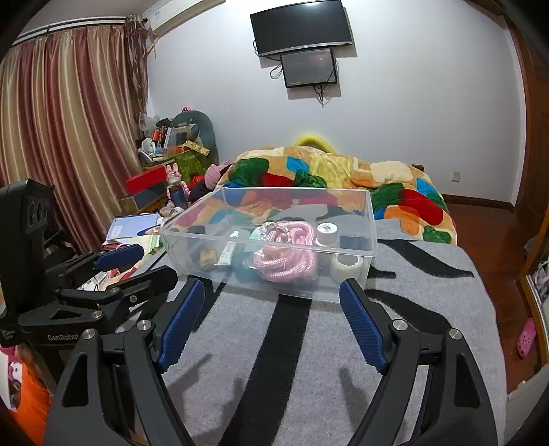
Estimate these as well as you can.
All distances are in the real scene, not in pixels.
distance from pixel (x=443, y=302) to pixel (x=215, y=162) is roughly 2014mm
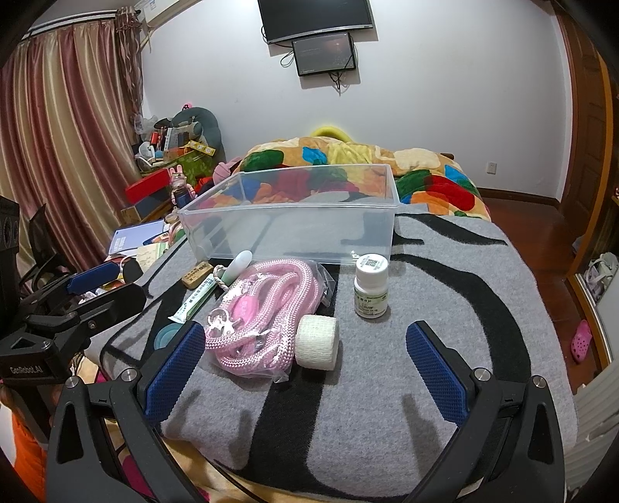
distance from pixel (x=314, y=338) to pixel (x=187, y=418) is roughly 116mm
